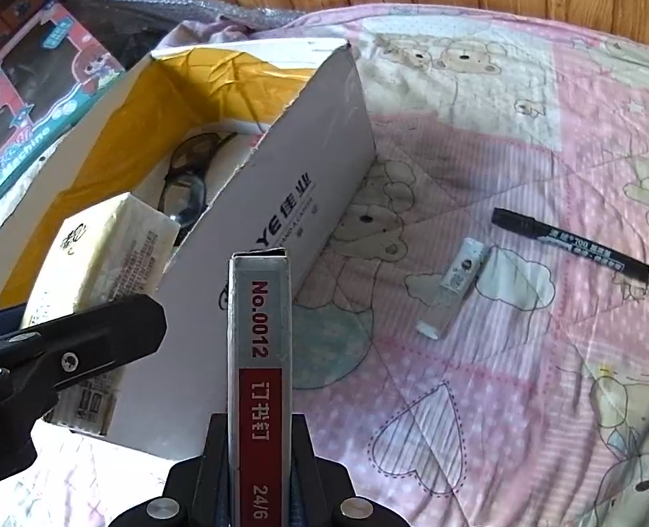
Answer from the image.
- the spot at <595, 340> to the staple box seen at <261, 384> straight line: 25.6cm
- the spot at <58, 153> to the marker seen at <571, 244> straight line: 43.5cm
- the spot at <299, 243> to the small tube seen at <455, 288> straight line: 11.4cm
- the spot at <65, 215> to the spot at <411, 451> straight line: 35.8cm
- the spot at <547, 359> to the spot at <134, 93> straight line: 42.9cm
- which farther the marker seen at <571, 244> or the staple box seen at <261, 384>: The marker
